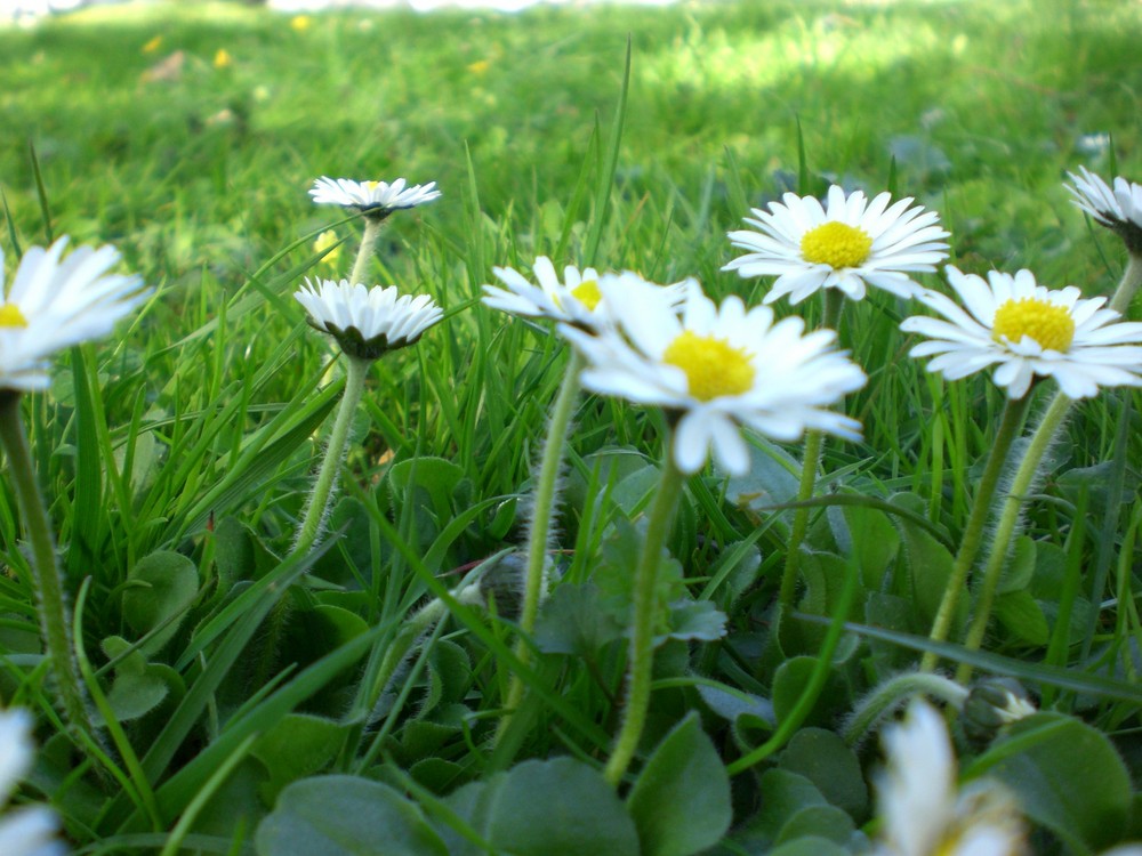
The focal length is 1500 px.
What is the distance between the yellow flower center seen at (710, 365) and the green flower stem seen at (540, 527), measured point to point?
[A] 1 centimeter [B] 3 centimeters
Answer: B
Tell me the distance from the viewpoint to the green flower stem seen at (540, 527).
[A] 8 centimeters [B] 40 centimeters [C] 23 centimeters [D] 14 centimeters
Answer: D
